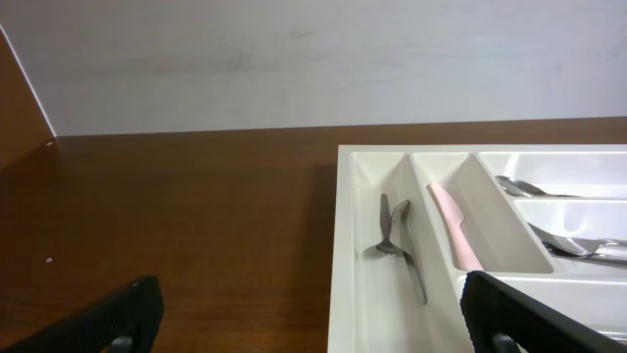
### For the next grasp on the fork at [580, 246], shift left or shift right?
right

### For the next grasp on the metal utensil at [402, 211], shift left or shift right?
right

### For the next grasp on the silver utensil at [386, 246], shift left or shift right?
right

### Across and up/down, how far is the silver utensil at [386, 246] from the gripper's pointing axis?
7.6 cm right / 14.2 cm down

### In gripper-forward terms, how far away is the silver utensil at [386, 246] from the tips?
20.0 cm

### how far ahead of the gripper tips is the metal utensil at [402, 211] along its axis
24.8 cm

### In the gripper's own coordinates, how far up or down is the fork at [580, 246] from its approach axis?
12.8 cm down

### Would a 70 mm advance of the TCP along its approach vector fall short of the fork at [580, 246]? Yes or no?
yes

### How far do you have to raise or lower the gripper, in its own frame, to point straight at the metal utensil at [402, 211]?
12.8 cm down

